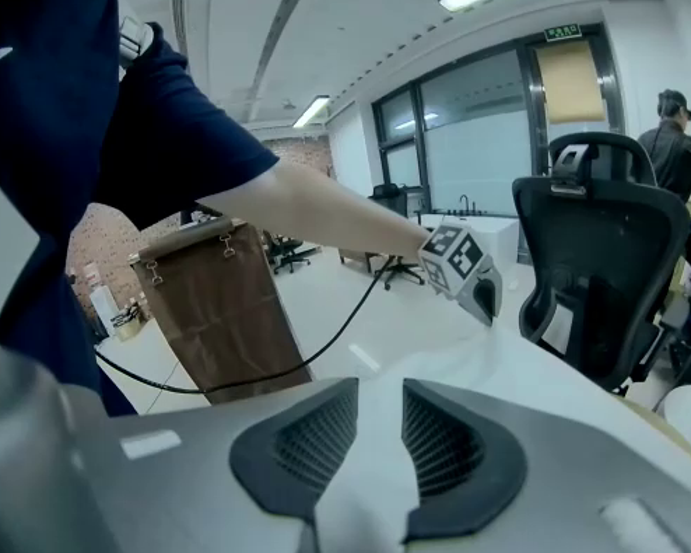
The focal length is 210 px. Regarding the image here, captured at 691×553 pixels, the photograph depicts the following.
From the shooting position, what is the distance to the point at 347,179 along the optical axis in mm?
4109

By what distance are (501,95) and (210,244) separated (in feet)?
9.702

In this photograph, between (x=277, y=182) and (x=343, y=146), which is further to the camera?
(x=343, y=146)

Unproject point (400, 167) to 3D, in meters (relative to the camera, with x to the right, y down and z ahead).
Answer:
(0.889, -1.864, 3.255)

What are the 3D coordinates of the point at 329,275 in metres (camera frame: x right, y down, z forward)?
(-0.229, -0.020, 3.002)

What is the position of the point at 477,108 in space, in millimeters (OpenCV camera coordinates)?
(1492, -2046, 1806)

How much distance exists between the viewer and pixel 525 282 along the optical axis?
5.395 feet

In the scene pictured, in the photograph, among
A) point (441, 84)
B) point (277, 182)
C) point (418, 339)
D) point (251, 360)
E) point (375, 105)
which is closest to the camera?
point (277, 182)

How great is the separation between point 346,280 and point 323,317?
2.610 ft

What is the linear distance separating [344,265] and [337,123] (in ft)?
9.560

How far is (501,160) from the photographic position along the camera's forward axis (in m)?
1.840

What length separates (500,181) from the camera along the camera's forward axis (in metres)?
1.952

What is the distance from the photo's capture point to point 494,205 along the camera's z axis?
212.9 cm

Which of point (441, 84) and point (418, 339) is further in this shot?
point (441, 84)

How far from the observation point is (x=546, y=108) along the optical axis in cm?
116.9

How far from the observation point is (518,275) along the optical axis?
1801 mm

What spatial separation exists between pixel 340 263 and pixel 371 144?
7.115ft

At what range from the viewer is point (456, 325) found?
145.2 centimetres

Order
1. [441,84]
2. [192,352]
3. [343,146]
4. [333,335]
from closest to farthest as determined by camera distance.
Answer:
[192,352]
[333,335]
[441,84]
[343,146]

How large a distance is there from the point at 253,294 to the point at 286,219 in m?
0.475

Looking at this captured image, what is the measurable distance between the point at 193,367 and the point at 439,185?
3270mm

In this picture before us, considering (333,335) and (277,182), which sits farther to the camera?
(333,335)

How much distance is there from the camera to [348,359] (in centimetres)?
142.2
